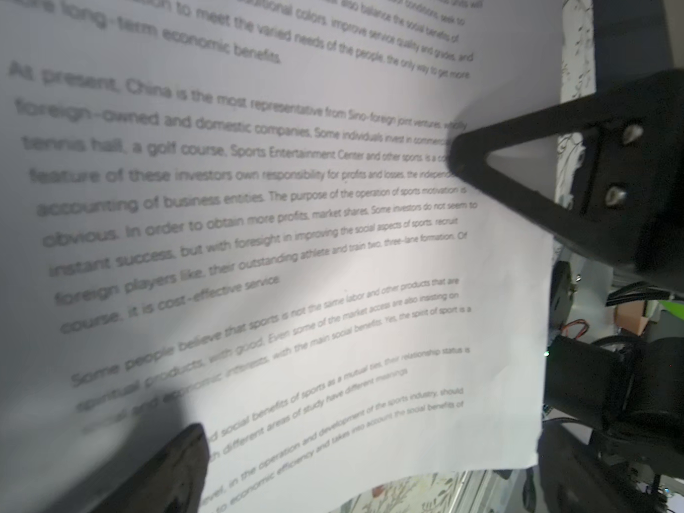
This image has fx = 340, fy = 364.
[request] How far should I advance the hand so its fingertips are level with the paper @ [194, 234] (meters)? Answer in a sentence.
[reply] Depth-wise, along the approach, the paper @ [194, 234] lies in front of the fingers by 0.024 m.
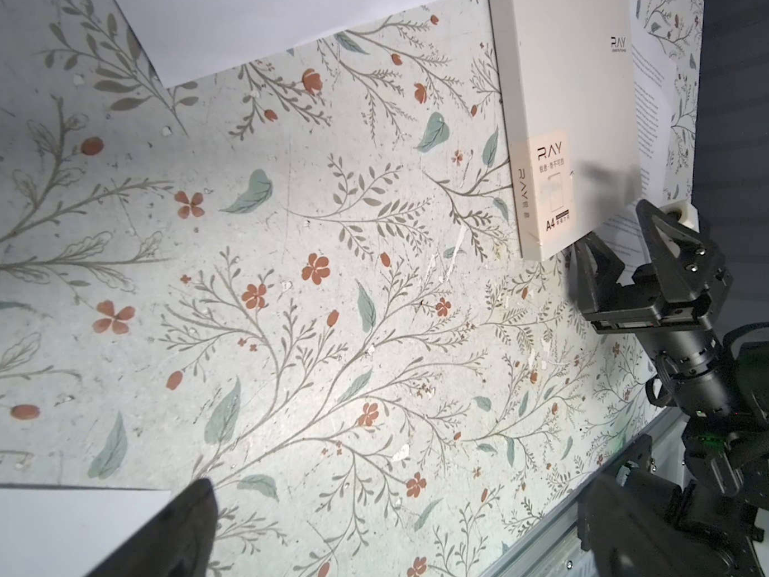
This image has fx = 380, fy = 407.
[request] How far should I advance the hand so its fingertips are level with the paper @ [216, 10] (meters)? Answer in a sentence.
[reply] Depth-wise, along the approach, the paper @ [216, 10] lies in front of the fingers by 0.143 m.
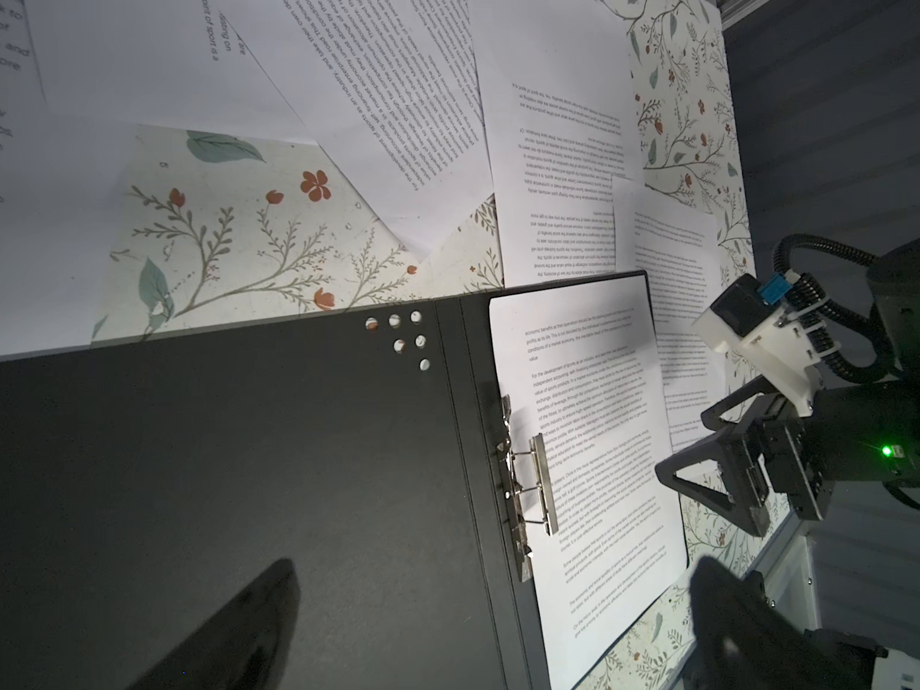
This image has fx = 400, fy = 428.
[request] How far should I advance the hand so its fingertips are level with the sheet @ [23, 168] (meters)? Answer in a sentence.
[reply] Depth-wise, along the approach, the sheet @ [23, 168] lies in front of the fingers by 0.114 m.
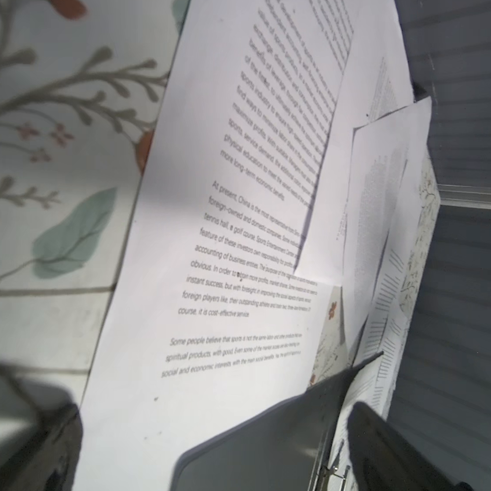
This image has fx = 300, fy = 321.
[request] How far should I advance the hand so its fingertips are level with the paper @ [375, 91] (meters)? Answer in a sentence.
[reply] Depth-wise, along the approach, the paper @ [375, 91] lies in front of the fingers by 0.210 m.
